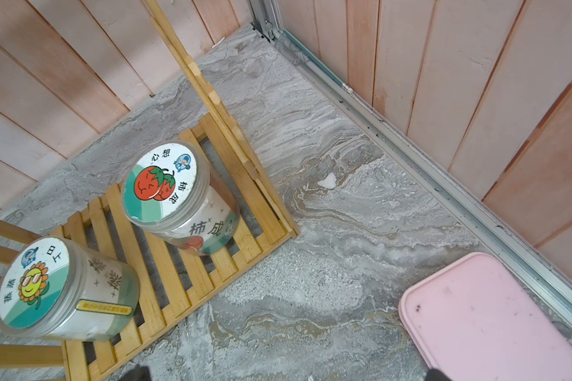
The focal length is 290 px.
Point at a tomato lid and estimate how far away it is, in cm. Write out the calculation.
Location: (160, 182)
Endpoints: (135, 220), (185, 145)
Apparent span = √((185 - 135)² + (220 - 145)²) = 90 px
Actual span ≈ 7.8 cm
Distance = focal length · actual span / apparent span = 290 · 7.8 / 90 = 25.1 cm
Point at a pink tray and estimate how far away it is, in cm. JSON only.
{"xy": [482, 332], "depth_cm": 22.5}
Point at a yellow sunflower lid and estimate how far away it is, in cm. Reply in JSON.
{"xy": [33, 282], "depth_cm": 25.5}
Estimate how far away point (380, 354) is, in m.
0.262
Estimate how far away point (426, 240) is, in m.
0.289
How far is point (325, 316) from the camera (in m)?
0.287
